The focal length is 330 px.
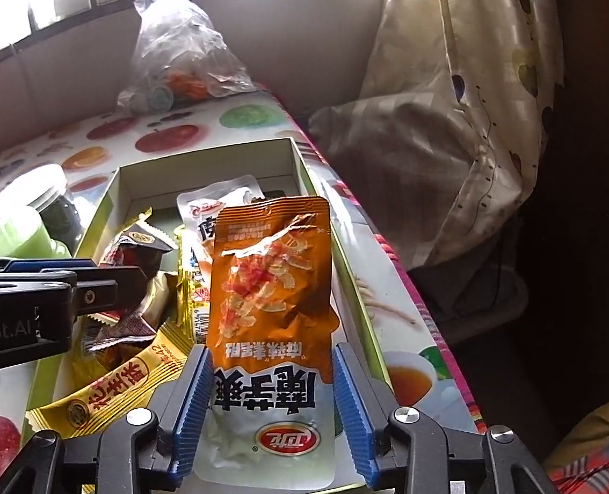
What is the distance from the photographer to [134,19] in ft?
1.47

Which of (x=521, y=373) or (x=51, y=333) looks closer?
(x=51, y=333)

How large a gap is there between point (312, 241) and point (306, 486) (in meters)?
0.10

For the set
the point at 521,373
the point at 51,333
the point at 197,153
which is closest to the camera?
the point at 51,333

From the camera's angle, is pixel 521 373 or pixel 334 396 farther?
pixel 521 373

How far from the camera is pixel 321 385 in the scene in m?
0.11

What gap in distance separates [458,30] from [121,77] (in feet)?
1.97

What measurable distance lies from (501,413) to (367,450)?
2.296 feet

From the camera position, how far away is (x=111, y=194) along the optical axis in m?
0.22

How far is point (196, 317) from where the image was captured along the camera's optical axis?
0.14 m

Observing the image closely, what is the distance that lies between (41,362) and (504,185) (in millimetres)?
568

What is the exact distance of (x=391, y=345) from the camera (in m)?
0.16

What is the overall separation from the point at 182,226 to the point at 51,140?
47.7cm

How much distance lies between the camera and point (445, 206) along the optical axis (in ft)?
1.63

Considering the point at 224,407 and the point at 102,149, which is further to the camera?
the point at 102,149

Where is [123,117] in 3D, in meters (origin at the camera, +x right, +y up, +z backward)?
(-0.299, 0.227, -0.469)

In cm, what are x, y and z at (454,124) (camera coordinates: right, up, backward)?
(25.2, 20.4, -48.2)

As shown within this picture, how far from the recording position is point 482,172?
1.542 ft

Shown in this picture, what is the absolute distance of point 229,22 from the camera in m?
0.51

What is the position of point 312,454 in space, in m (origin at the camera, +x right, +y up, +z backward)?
(0.005, -0.075, -0.103)

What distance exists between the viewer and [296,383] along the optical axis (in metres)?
0.11

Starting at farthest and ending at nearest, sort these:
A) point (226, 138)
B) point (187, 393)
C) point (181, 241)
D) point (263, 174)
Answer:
1. point (226, 138)
2. point (263, 174)
3. point (181, 241)
4. point (187, 393)

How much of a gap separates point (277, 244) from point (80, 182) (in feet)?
0.96
